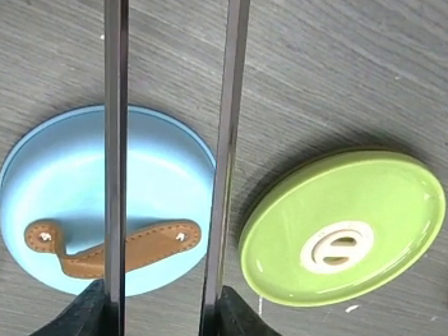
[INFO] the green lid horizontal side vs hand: right
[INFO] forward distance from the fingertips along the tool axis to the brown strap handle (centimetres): 6.6
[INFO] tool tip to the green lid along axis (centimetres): 9.8
